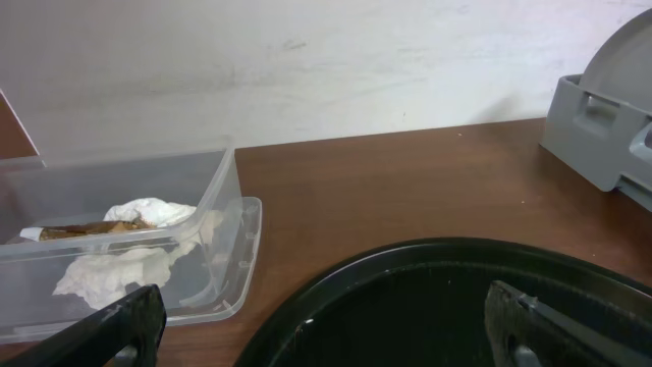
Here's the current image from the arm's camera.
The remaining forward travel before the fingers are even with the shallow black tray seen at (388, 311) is 0.138 m.
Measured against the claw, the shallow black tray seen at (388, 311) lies right.
